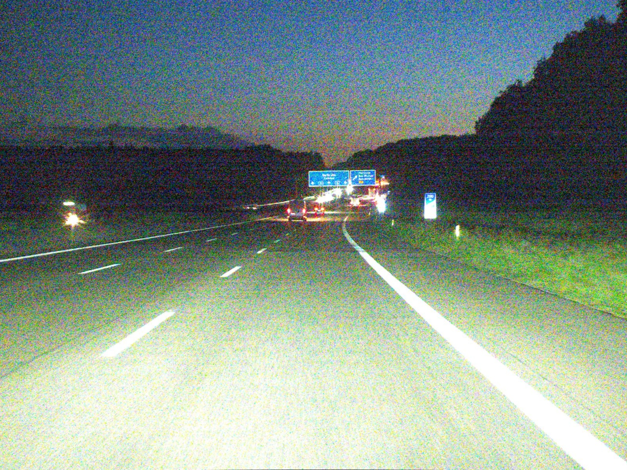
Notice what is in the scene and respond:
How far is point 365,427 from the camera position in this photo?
9.83 meters

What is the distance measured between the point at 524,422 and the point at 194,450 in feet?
8.96

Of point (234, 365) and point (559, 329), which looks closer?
point (234, 365)

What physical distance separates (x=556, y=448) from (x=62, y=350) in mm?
7392

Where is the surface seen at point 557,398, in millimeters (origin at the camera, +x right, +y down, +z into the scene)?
(2084, 1393, 11487)

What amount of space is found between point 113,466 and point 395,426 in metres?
2.39

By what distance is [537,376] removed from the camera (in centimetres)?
1317

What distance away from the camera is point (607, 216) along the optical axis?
4559 centimetres

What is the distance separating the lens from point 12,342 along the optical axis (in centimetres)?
1581

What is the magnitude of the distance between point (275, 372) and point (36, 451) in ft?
15.8

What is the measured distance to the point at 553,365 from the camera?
14104 millimetres

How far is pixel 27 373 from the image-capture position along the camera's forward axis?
1279 cm

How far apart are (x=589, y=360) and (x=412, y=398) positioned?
3676 millimetres

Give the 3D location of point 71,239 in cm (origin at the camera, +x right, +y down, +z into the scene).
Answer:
(-987, 17, 5476)

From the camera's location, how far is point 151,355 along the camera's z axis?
14.5 meters

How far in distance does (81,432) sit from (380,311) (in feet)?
41.1

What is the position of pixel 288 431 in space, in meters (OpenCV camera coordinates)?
(-0.18, 1.39, 9.57)

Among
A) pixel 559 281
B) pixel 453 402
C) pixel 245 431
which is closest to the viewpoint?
pixel 245 431

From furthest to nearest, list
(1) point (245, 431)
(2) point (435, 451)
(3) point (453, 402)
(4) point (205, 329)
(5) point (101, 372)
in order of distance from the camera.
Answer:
(4) point (205, 329) > (5) point (101, 372) > (3) point (453, 402) > (1) point (245, 431) > (2) point (435, 451)

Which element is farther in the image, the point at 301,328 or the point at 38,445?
the point at 301,328

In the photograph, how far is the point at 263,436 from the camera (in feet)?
30.9

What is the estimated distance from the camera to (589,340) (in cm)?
1699

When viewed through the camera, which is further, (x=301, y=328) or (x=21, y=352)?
(x=301, y=328)
